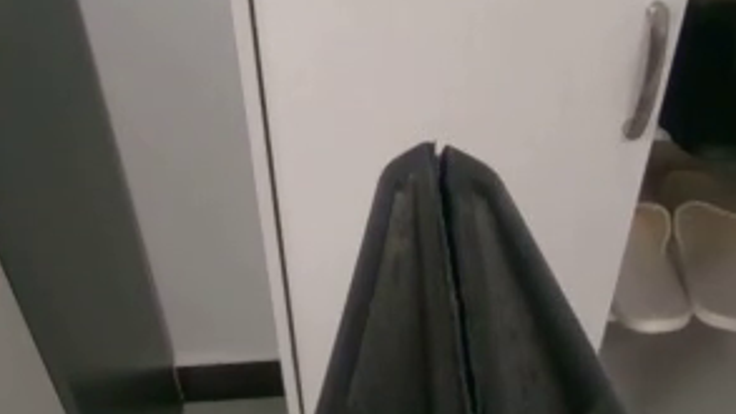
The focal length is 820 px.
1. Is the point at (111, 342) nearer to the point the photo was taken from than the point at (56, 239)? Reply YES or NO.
NO
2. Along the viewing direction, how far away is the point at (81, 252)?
69.5 centimetres
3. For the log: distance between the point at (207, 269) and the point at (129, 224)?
11.2 centimetres
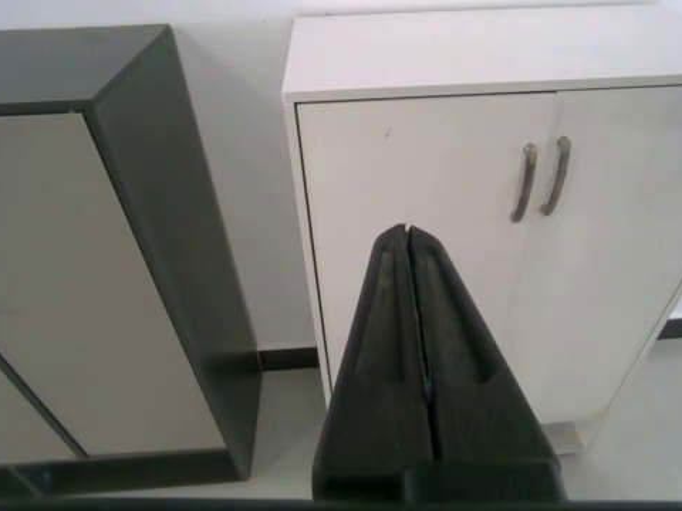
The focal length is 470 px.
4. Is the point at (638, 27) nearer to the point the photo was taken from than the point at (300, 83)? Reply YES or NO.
NO
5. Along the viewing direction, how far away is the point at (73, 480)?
88.2 centimetres
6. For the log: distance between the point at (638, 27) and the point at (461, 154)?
29.8 centimetres
